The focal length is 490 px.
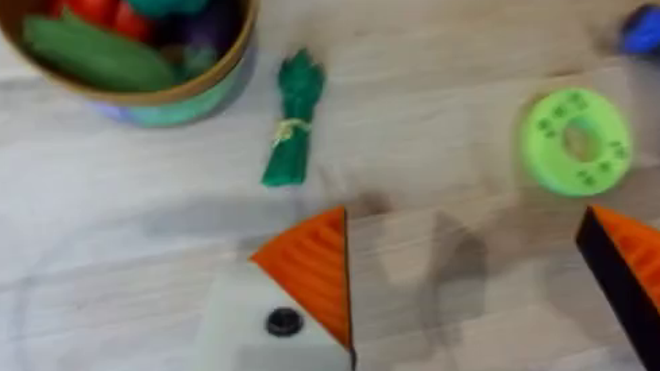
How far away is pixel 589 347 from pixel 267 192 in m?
0.280

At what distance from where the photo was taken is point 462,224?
0.378 m

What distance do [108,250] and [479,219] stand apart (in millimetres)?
272

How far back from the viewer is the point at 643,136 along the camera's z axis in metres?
0.414

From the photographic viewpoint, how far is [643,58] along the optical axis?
42.7 cm

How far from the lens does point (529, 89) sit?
406 mm

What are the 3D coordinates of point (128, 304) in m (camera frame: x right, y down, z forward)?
(-0.136, 0.081, 0.337)

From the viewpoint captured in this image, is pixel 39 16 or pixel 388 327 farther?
pixel 388 327

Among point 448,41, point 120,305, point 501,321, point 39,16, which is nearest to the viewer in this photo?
point 39,16

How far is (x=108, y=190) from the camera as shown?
1.140ft

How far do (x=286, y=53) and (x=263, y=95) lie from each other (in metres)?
0.038

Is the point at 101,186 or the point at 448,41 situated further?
the point at 448,41

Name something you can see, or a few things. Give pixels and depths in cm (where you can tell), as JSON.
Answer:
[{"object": "dark-green vegetable", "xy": [290, 122], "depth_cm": 34.9}, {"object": "bucket", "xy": [231, 74]}]

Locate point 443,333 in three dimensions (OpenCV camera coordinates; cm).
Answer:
(8.6, 11.2, 36.3)

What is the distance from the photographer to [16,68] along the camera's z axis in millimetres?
353

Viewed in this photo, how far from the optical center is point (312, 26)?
0.390 metres

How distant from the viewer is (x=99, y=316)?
334 millimetres

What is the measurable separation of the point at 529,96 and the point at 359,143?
0.498ft
